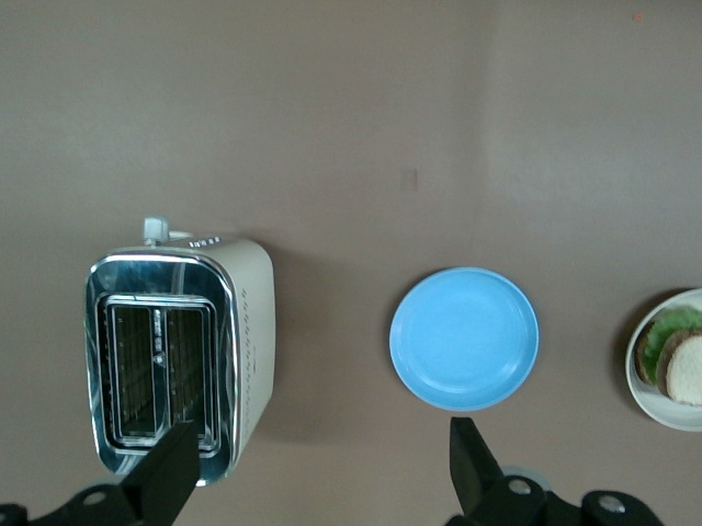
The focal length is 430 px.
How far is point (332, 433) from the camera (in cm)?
61.8
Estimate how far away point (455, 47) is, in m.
0.534
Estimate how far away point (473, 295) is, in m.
0.572
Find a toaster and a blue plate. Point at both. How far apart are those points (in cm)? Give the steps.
Toaster: at (181, 309), depth ~ 40.6 cm
Blue plate: at (464, 329), depth ~ 58.2 cm
Gap in the image plane ~ 31.9 cm
Depth gap = 58.2 - 40.6 = 17.6 cm
Distance = sqrt(gap in the image plane**2 + depth gap**2) = sqrt(31.9**2 + 17.6**2) = 36.4 cm
